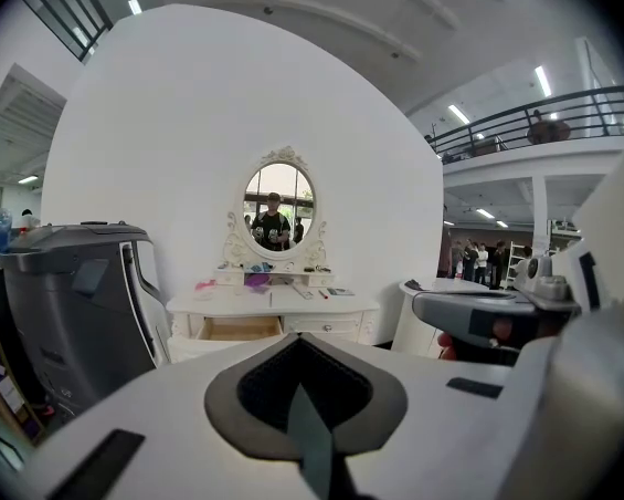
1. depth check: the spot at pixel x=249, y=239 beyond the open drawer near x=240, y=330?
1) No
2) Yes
2
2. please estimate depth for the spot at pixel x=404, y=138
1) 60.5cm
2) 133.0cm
2
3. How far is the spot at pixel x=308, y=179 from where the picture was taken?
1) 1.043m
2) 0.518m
1
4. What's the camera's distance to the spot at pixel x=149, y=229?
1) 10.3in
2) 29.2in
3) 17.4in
2
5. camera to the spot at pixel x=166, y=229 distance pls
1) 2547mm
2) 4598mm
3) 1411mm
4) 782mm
4
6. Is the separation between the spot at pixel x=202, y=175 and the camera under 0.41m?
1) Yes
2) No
2
